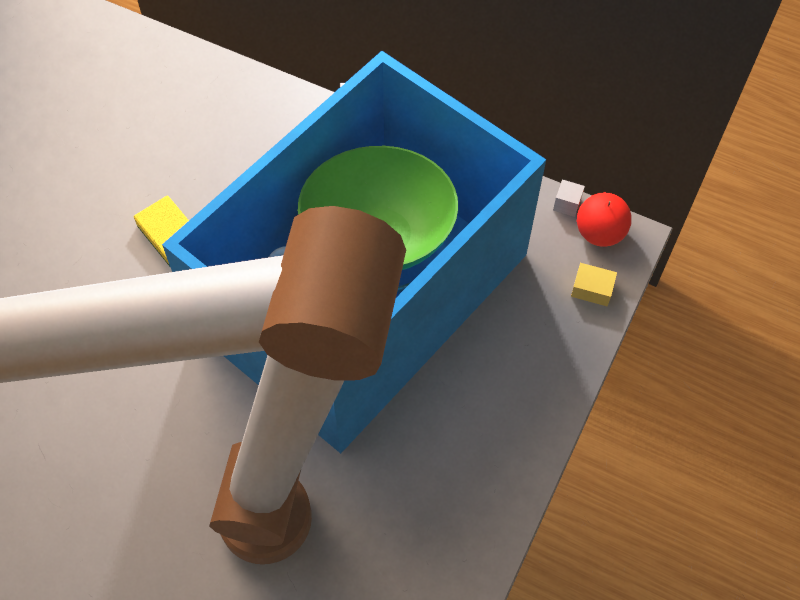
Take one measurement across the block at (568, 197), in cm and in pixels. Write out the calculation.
Physical size ~ 4.4 cm
Opposite edges: (563, 213), (573, 183)
Apparent size = sqrt((573 - 563)**2 + (213 - 183)**2) = 32 px
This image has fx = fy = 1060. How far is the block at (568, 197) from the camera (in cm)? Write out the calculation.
Depth = focal length * physical size / apparent size = 1060 * 4.4 / 32 = 145.8 cm
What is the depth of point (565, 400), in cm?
134.6
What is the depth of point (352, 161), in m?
1.35
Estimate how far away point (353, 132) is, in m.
1.38
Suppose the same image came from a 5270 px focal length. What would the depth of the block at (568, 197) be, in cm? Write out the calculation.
Depth = focal length * physical size / apparent size = 5270 * 4.4 / 32 = 724.6 cm
